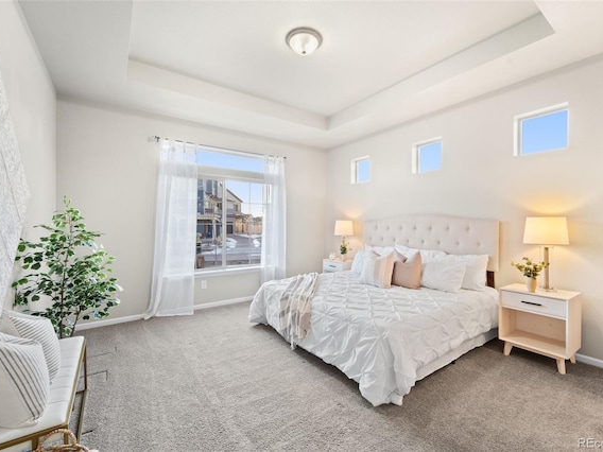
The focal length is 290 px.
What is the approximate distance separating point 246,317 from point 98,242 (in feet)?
6.75

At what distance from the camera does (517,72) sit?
2791mm

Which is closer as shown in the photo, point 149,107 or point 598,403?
point 598,403

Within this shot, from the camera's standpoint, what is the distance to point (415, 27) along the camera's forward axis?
245 centimetres

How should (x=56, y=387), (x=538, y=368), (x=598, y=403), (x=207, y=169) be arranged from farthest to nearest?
(x=207, y=169) > (x=538, y=368) > (x=598, y=403) > (x=56, y=387)

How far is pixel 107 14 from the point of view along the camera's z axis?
2.09 m

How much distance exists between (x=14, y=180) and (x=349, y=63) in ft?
9.66

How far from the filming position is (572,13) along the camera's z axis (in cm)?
201

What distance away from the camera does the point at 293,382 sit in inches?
90.4

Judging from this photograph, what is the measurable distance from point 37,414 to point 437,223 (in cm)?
385

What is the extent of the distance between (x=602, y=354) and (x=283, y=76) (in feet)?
13.5

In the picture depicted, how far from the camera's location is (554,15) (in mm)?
2037

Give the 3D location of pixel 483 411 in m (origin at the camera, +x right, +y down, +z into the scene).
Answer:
(1.23, 1.25, 1.92)

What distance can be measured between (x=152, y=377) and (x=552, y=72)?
15.1ft

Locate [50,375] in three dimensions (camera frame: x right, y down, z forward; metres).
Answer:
(-1.31, 0.78, 1.53)

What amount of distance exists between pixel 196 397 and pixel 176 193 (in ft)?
8.88

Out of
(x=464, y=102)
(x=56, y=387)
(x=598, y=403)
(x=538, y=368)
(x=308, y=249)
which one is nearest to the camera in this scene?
(x=56, y=387)

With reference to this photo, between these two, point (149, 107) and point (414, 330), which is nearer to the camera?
point (414, 330)

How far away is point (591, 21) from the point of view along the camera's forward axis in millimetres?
2093

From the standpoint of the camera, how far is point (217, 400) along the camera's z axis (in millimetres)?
2073

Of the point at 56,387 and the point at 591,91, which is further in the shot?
the point at 591,91

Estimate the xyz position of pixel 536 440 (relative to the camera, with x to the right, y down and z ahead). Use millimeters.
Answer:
(1376, 1257, 1649)

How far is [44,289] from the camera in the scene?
6.75 ft
